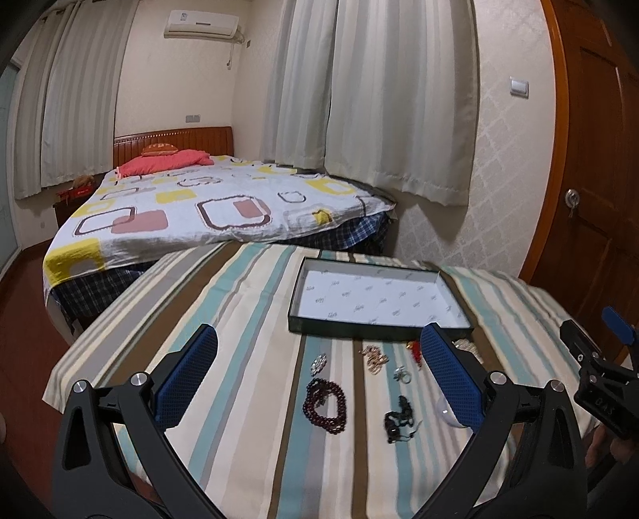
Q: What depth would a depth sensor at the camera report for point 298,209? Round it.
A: 96 centimetres.
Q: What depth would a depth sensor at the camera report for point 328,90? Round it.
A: 126 centimetres.
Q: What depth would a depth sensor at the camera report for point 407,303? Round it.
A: 49 centimetres.
